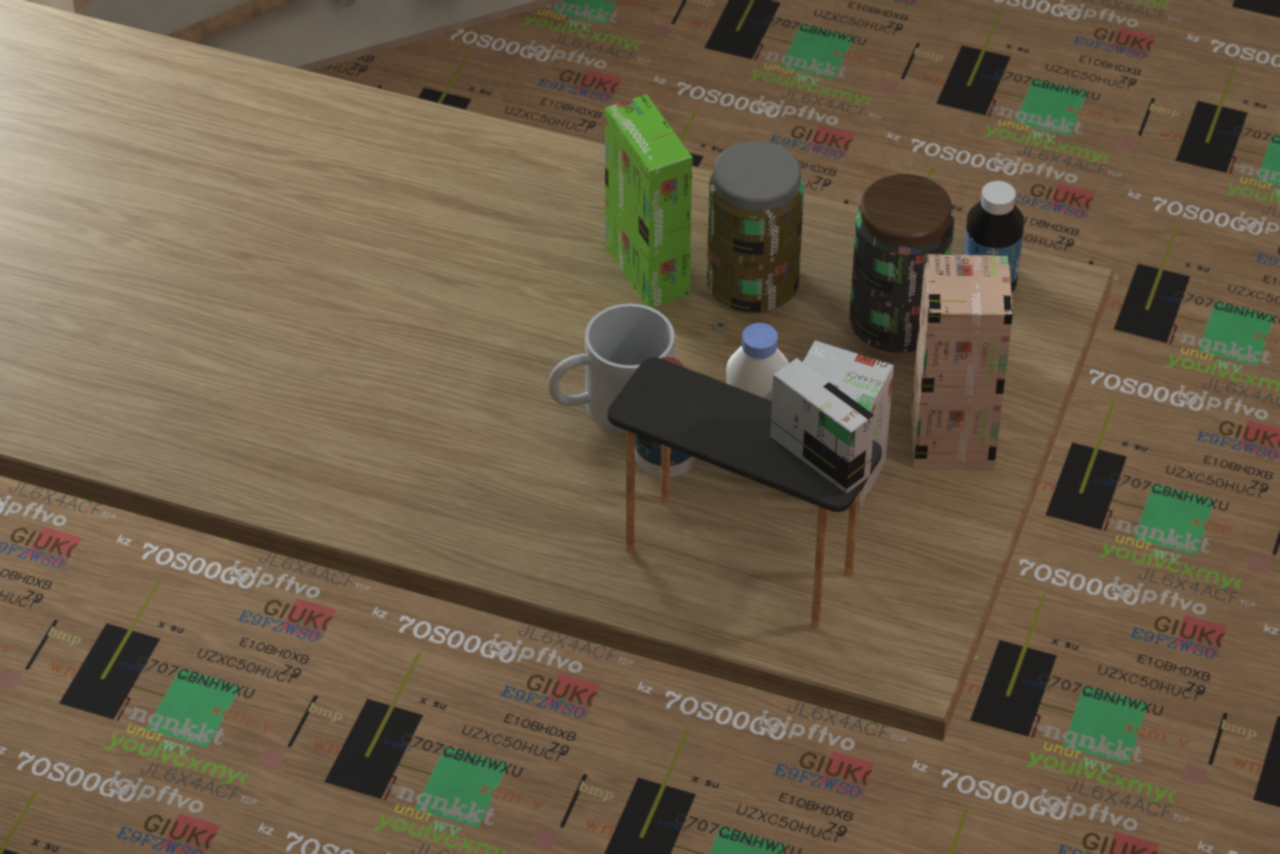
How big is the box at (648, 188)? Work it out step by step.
Real size ~ 19.5 cm
Edge pixels: (648, 96), (648, 306)
Size in pixels = 306 - 96 = 210 px
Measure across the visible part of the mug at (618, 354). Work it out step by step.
Real size ~ 10.4 cm
Edge pixels: (586, 407), (648, 307)
Size in pixels = sqrt((648 - 586)**2 + (407 - 307)**2) = 118 px
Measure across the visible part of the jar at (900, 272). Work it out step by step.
Real size ~ 16.4 cm
Edge pixels: (893, 351), (909, 174)
Size in pixels = sqrt((909 - 893)**2 + (351 - 174)**2) = 178 px
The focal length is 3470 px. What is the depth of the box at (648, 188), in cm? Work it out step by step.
Distance = focal length * real size / size in pixels = 3470 * 19.5 / 210 = 322.2 cm
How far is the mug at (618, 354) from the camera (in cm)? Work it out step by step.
Distance = focal length * real size / size in pixels = 3470 * 10.4 / 118 = 305.8 cm
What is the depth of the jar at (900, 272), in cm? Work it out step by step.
Distance = focal length * real size / size in pixels = 3470 * 16.4 / 178 = 319.7 cm
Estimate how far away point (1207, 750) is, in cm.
380.4
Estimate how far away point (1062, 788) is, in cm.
376.8
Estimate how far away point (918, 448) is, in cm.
301.4
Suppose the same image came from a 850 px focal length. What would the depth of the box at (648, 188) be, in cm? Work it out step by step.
Distance = focal length * real size / size in pixels = 850 * 19.5 / 210 = 78.9 cm
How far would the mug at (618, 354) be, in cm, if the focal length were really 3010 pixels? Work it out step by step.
Distance = focal length * real size / size in pixels = 3010 * 10.4 / 118 = 265.3 cm
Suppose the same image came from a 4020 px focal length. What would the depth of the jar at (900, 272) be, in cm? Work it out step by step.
Distance = focal length * real size / size in pixels = 4020 * 16.4 / 178 = 370.4 cm
